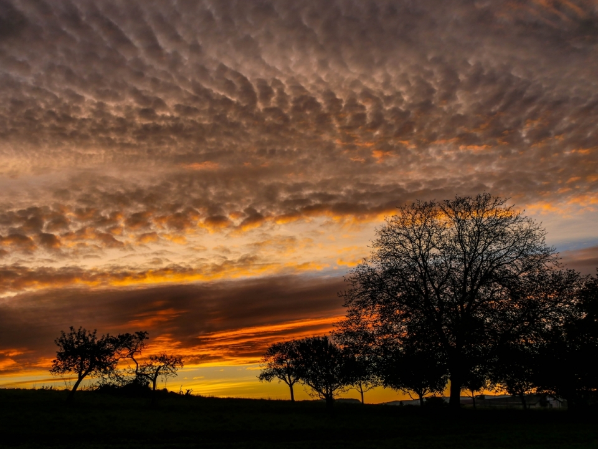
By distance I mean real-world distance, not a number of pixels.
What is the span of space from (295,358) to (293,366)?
19.5ft

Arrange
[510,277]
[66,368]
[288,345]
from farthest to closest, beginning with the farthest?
[288,345] → [66,368] → [510,277]

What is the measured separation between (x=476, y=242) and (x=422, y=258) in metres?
3.94

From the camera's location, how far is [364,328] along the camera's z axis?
106 feet

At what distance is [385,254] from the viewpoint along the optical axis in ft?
108

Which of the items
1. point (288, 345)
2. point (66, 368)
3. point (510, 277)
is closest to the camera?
point (510, 277)

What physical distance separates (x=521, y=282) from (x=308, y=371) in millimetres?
31684

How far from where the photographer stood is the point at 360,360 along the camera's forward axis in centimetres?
3278

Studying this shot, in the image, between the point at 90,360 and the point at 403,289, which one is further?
the point at 90,360

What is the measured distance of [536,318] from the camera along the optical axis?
1145 inches

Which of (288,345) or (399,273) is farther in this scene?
(288,345)

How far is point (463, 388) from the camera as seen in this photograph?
127 ft

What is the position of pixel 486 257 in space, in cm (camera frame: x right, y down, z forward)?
(1324, 231, 3144)

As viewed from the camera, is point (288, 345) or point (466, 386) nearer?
point (466, 386)

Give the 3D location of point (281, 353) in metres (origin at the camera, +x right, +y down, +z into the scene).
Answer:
(-3.10, 22.56, 77.81)

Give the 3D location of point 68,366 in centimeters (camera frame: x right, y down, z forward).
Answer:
(-2722, 1683, 5272)

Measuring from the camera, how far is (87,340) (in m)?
53.5

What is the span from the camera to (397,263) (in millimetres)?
32250

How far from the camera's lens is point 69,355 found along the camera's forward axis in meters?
52.9

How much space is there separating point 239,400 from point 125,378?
17.6 m

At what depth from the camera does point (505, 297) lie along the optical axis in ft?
98.5

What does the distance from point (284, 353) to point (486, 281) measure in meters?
51.9

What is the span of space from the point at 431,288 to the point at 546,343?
8135 millimetres
